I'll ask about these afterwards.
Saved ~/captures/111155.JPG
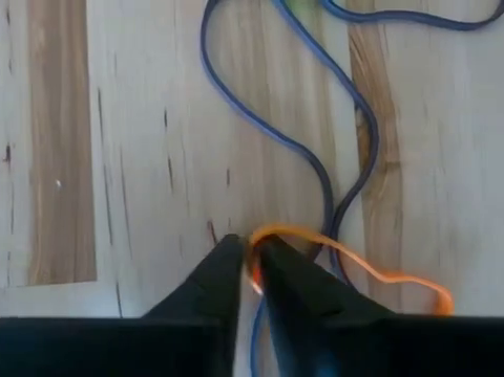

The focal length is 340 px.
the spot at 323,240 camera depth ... 112 millimetres
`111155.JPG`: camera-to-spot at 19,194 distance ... 95 millimetres
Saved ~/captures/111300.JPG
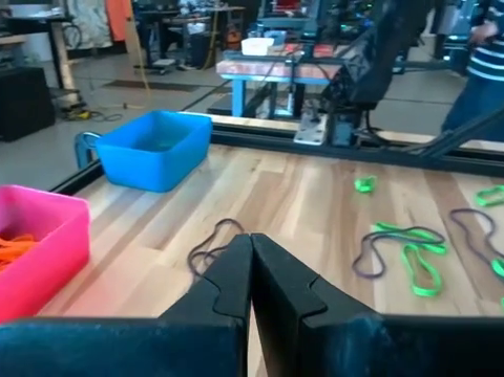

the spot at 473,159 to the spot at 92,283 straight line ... 599 millimetres
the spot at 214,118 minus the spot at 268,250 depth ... 701 millimetres
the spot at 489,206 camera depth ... 490 millimetres
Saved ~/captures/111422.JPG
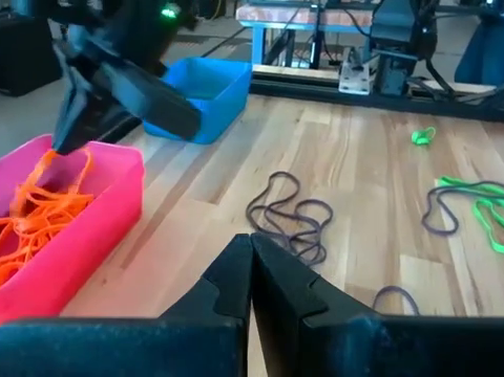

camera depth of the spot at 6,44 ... 2645 millimetres
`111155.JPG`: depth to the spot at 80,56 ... 101 millimetres
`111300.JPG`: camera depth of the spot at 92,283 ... 325 millimetres
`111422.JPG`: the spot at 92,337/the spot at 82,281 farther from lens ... the spot at 82,281
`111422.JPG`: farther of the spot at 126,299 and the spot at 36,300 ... the spot at 126,299
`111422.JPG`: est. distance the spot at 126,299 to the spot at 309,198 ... 214 millimetres
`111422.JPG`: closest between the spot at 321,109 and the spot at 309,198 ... the spot at 309,198
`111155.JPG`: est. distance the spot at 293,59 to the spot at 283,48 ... 5 millimetres
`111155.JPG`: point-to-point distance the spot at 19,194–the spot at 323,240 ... 95 millimetres
